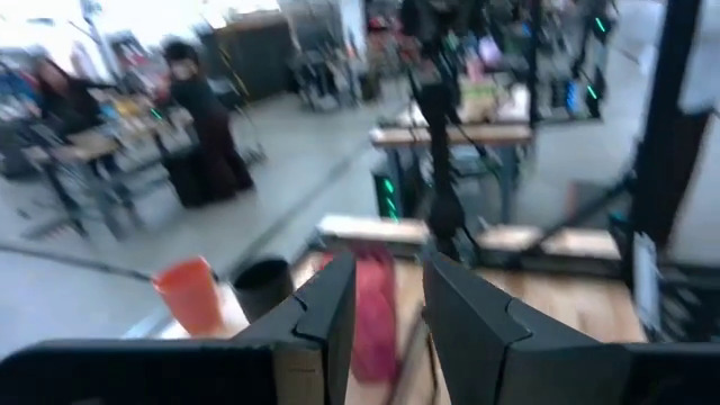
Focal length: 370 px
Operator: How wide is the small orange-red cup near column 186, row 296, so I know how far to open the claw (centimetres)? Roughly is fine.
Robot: I'd put it at 7 centimetres.
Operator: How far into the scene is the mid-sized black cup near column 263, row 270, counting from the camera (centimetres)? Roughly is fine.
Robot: About 50 centimetres.
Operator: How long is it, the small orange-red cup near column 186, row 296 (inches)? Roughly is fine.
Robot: I'd guess 5 inches.
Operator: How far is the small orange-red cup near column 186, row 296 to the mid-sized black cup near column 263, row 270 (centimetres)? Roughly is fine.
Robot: About 13 centimetres.
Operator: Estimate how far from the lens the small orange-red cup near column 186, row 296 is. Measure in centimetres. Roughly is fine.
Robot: Estimated at 52 centimetres.
